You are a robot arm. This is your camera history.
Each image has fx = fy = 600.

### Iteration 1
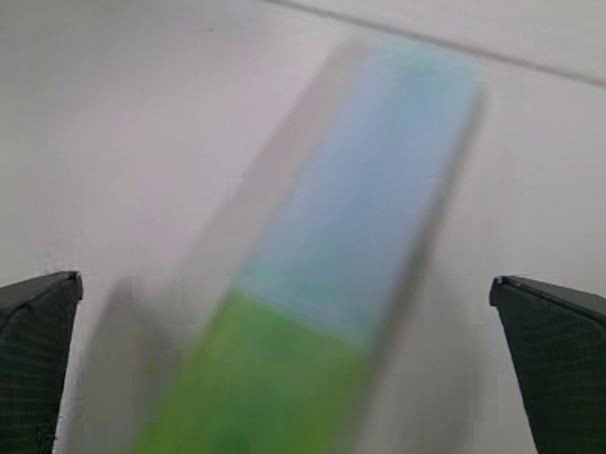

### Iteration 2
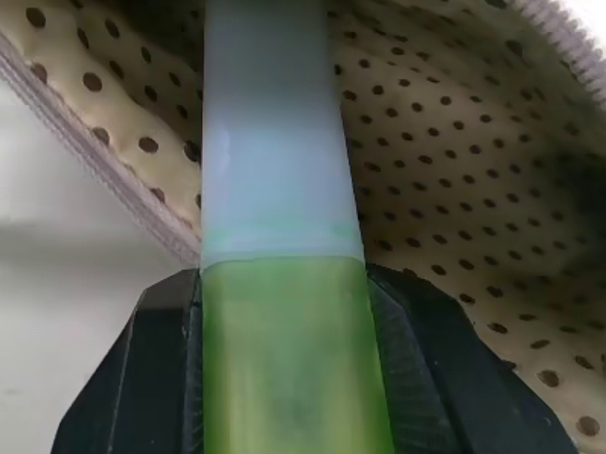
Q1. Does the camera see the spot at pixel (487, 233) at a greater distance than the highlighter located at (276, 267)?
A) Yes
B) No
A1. A

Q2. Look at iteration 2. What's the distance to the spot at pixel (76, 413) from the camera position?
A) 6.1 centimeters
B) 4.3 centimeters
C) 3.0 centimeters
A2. A

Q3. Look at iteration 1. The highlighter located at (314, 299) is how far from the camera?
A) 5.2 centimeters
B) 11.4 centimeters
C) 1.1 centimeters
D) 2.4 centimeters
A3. B

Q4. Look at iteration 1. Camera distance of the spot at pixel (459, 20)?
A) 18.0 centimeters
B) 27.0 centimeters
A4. A

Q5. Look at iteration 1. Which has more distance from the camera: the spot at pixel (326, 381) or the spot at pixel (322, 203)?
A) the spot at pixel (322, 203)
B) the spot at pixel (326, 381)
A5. A

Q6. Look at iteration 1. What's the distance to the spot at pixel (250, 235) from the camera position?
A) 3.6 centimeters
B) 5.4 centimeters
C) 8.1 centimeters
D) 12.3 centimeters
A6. D

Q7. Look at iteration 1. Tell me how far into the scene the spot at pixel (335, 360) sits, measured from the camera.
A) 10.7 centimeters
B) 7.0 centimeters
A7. A

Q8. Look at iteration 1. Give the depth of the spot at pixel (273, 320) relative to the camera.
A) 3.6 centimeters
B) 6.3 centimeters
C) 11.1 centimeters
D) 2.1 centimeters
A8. C

